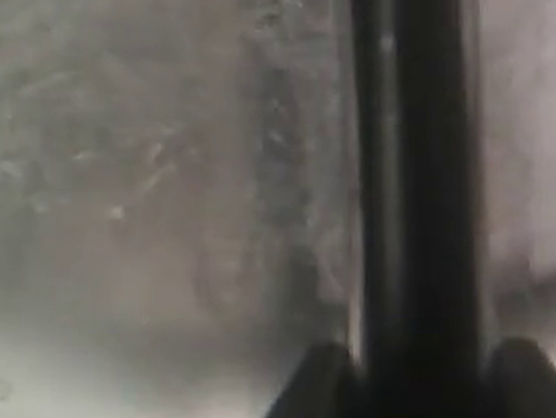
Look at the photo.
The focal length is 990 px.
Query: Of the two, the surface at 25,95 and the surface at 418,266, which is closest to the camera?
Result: surface at 418,266
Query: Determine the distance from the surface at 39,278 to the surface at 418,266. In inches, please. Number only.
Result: 2.8
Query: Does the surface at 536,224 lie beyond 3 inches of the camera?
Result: yes
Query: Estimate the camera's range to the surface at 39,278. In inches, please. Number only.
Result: 6.2
